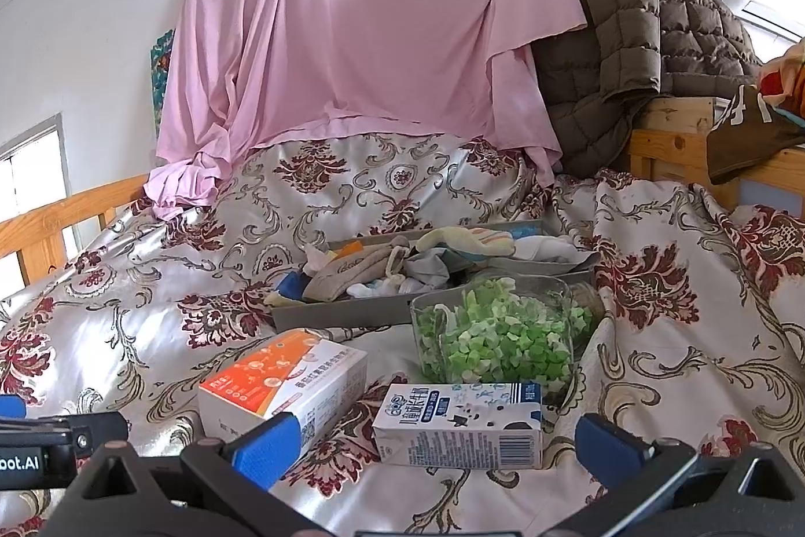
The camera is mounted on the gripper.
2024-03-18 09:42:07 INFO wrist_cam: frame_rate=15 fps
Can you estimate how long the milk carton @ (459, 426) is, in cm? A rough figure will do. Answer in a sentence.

It measures roughly 11 centimeters.

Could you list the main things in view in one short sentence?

There is an orange and white box, a small carton, a clear container of green pieces, a grey tray of fabric items, a pink cloth and a dark quilted item on a floral-patterned cover.

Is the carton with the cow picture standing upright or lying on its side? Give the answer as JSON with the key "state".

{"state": "lying on its side"}

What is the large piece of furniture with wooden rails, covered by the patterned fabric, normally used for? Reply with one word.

Sleeping

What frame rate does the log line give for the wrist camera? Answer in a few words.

15 fps

